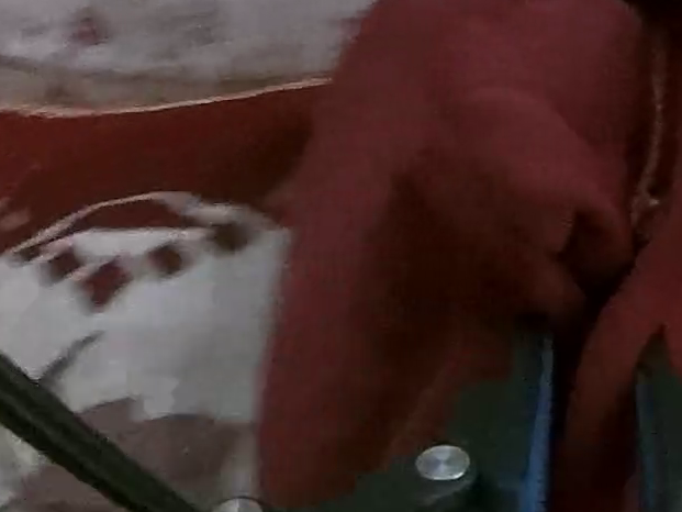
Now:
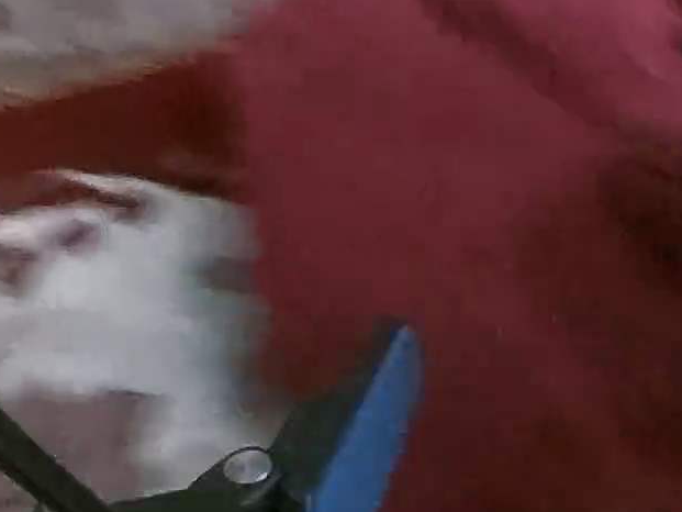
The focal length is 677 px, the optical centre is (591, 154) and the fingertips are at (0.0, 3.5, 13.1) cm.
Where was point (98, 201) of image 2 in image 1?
[181, 218]
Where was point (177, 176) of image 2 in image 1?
[259, 198]
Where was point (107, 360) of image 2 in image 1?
[171, 375]
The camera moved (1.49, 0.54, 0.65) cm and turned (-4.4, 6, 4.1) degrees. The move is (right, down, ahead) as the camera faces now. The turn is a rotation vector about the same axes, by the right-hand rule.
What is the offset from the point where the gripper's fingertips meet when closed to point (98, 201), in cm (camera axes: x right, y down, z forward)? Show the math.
Same point in image 1: (181, 218)
Lens distortion: too large to triangulate
Depth ~ 23.4 cm
Right of the camera ~ -21.2 cm
Down from the camera ~ 2.0 cm
Offset = (right, down, depth) - fingertips = (-21.2, 2.0, 23.4) - (0.0, 3.5, 13.1) = (-21.2, -1.5, 10.3) cm
Would closing now pinch that exact spot? no
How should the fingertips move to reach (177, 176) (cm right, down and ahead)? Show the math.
Same point in image 1: (259, 198)
Lens distortion: too large to triangulate
Depth ~ 25.3 cm
Right of the camera ~ -17.9 cm
Down from the camera ~ 0.9 cm
Offset = (right, down, depth) - fingertips = (-17.9, 0.9, 25.3) - (0.0, 3.5, 13.1) = (-17.9, -2.6, 12.2) cm
Would closing now pinch that exact spot? no
